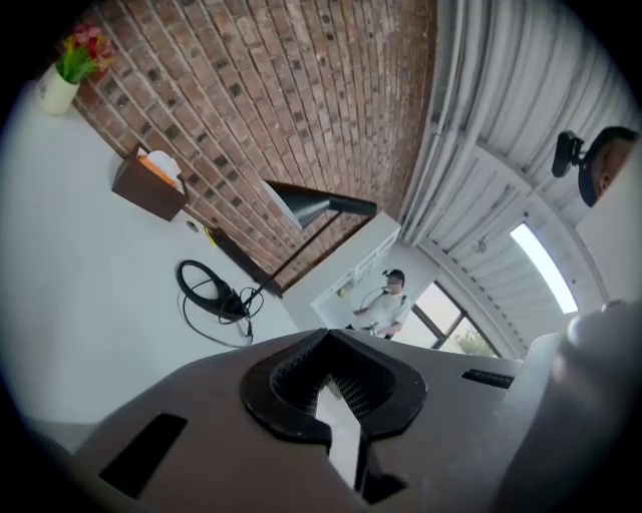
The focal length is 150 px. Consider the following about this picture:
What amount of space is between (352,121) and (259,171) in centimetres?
54.4

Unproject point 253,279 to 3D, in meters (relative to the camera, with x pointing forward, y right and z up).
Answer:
(0.660, -0.333, -0.103)

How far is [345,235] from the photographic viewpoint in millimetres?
1507

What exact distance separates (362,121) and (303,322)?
1.485m

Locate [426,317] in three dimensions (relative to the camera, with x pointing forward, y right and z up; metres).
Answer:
(2.254, 1.776, -1.055)

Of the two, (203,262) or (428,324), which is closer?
(203,262)

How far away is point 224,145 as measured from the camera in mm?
397

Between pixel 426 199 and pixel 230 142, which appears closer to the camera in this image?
pixel 230 142

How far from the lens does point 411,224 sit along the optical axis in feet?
6.800

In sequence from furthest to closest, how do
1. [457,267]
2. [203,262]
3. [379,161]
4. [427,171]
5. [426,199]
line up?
[457,267], [426,199], [427,171], [379,161], [203,262]

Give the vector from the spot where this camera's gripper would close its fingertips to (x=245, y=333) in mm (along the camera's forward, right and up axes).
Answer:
(245, -223, -153)

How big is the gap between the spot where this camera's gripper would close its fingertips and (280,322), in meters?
0.572

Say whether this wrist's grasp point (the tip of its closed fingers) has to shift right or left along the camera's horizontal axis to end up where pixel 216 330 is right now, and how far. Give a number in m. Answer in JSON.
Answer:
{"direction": "left", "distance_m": 0.251}

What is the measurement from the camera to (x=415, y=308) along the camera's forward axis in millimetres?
2347

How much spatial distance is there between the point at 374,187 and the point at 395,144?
15.44 inches

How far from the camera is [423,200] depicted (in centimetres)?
157.5

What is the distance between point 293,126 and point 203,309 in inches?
27.60

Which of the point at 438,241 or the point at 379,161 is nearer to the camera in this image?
the point at 379,161

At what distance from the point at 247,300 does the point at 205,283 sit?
0.125 m

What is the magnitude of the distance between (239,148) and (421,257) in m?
2.846

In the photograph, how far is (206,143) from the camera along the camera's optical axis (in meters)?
0.353

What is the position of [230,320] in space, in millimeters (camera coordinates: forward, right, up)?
(339, -246, -165)

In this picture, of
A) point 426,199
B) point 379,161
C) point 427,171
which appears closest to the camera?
point 379,161

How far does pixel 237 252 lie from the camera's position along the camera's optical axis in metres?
0.623

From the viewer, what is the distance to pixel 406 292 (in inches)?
88.80

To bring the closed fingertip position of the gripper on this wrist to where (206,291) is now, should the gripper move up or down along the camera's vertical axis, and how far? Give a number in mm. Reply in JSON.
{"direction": "down", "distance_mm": 34}

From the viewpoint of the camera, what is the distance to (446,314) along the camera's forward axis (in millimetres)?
2186
